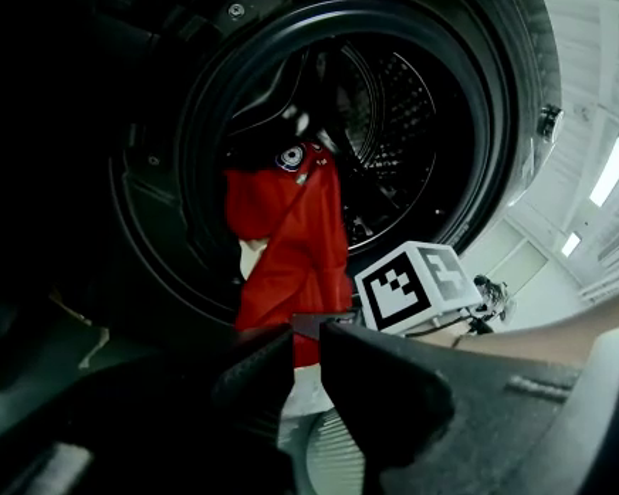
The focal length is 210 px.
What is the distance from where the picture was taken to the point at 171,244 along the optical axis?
21.3 centimetres

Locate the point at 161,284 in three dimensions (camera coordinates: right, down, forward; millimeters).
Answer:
(-180, 50, 230)

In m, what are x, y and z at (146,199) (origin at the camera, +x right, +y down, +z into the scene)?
(-0.160, -0.043, 0.174)

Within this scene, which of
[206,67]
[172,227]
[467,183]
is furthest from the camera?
[467,183]

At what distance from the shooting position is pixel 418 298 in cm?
14.6

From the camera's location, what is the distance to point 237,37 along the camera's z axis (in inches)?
4.34

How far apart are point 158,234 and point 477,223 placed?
450mm

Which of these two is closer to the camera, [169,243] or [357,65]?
[169,243]

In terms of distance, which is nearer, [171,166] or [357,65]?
[171,166]

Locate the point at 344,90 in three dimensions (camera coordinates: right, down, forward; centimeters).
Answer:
(10.1, -43.4, 49.1)

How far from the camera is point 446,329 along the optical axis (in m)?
0.153

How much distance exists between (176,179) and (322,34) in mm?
184

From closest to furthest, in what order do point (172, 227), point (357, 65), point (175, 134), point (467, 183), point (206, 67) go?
point (206, 67)
point (175, 134)
point (172, 227)
point (467, 183)
point (357, 65)

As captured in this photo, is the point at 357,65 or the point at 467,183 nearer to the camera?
the point at 467,183

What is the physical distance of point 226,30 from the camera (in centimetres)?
10.3

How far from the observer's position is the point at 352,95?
506 millimetres

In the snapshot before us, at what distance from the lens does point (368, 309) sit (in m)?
0.177

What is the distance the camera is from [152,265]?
213mm

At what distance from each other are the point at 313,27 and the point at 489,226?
1.221 feet

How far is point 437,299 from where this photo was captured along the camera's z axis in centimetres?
13.5

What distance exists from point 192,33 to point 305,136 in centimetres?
52.0

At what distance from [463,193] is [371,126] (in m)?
0.428

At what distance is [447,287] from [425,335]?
4.4 cm
